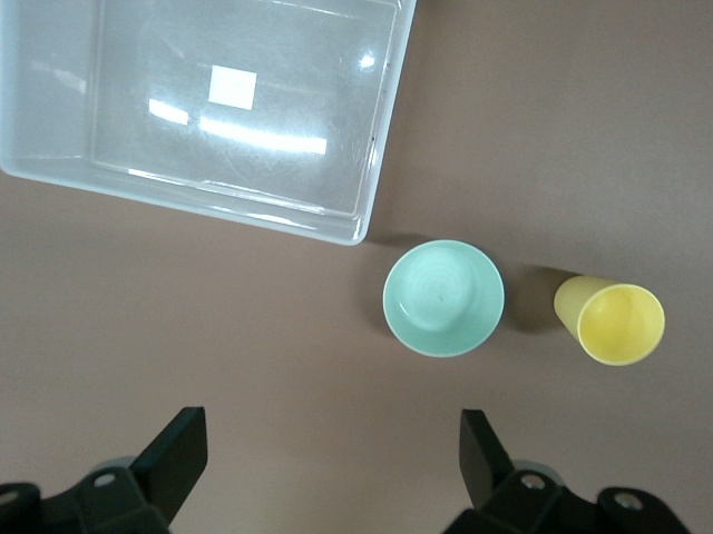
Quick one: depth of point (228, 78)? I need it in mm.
433 mm
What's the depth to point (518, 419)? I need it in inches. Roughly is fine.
20 in
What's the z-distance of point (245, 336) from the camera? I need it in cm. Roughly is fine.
49 cm
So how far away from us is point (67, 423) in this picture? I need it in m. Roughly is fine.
0.53 m
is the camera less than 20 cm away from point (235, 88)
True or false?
False
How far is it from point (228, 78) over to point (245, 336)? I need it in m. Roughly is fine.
0.28 m
